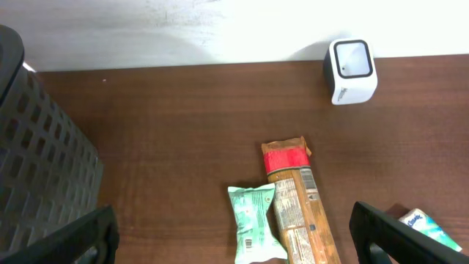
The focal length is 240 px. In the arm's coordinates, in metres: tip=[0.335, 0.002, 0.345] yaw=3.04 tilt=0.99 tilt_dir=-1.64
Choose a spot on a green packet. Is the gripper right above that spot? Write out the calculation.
Green packet: at (253, 223)
Going straight down, the gripper lands at: (246, 258)
Gap right in the picture: about 0.014 m
Gap up in the picture: about 0.051 m
Picture right, in the arm's axes = (cos(yaw), sin(yaw)) = (cos(3.04), sin(3.04)) = (-0.995, 0.101)
Picture up, in the arm's axes = (-sin(yaw), cos(yaw)) = (-0.101, -0.995)
Move = gap right * picture right + gap up * picture up = 0.014 * (-0.995, 0.101) + 0.051 * (-0.101, -0.995) = (-0.019, -0.049) m
Goal = tip + move = (0.335, 0.002) + (-0.019, -0.049) = (0.316, -0.047) m
Distance to move = sqrt((-0.019)^2 + (-0.049)^2) = 0.053 m
Lined up (within 0.02 m)? 0.053 >= 0.02, so no
